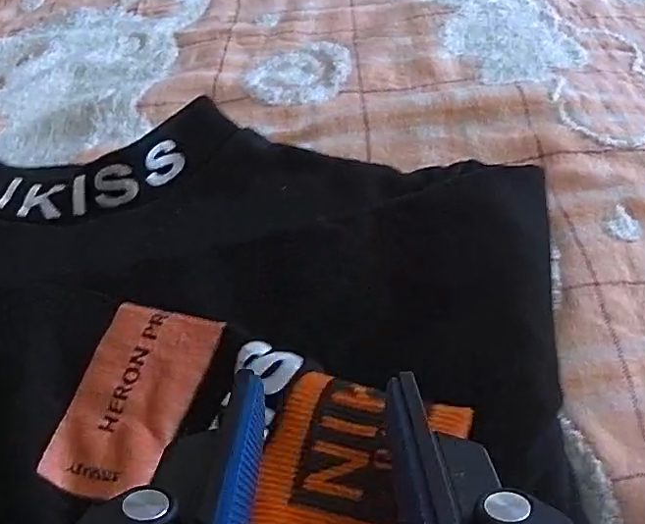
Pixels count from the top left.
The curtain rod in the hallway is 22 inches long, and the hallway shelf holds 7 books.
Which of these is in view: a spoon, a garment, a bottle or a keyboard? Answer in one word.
Garment

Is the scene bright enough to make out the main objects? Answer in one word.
Yes

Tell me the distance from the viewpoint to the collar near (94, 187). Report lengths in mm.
253 mm.

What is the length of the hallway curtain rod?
22 inches

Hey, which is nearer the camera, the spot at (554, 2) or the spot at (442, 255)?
The spot at (442, 255).

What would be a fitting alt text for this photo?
A gripper reaches toward a folded black garment with lettering and orange details, lying on a patterned peach cloth.

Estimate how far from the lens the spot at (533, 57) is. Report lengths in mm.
324 mm.

